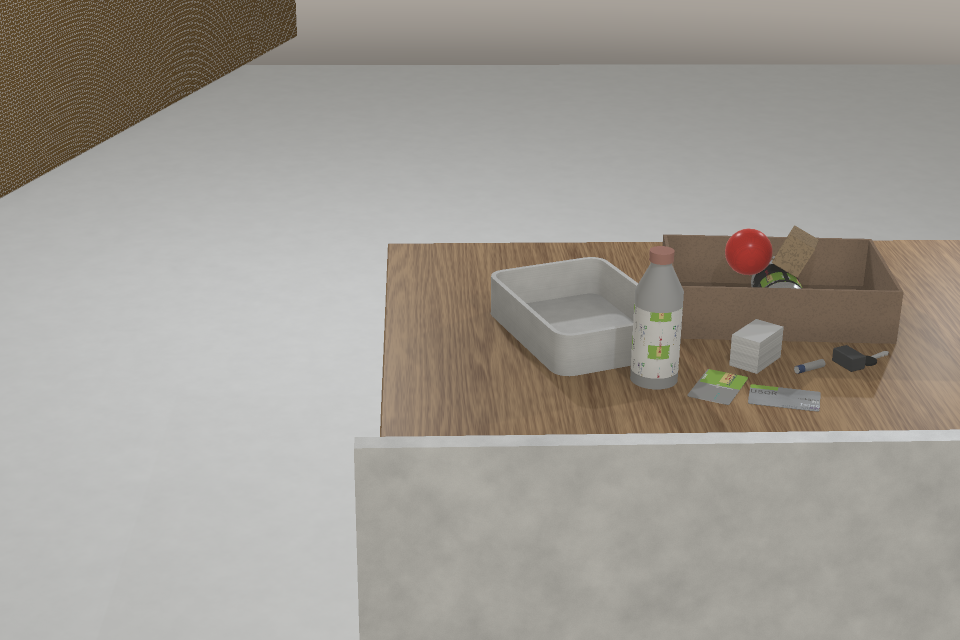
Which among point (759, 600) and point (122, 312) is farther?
point (122, 312)

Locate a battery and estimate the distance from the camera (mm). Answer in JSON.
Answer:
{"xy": [809, 366], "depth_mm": 1839}

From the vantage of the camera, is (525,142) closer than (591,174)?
No

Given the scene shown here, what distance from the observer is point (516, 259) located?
86.41 inches

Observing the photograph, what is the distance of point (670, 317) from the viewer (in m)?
1.755

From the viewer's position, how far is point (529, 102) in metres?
5.786

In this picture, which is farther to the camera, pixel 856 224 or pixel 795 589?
pixel 856 224

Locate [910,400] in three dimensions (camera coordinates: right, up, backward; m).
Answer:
(0.530, -0.099, -1.771)

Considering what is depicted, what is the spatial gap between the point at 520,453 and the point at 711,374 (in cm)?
65.6

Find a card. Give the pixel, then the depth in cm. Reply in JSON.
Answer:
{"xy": [784, 397], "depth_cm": 177.4}

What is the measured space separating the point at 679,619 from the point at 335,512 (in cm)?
167.0

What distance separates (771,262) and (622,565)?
0.838m

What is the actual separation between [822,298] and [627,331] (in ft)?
0.911

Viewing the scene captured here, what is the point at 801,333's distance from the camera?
1.924m

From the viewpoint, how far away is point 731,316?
6.291 ft

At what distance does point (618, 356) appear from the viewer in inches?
72.49

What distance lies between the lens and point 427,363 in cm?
185.5

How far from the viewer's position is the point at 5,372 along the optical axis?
3.479m

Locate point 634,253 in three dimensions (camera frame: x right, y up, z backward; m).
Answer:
(0.239, 0.103, -2.223)
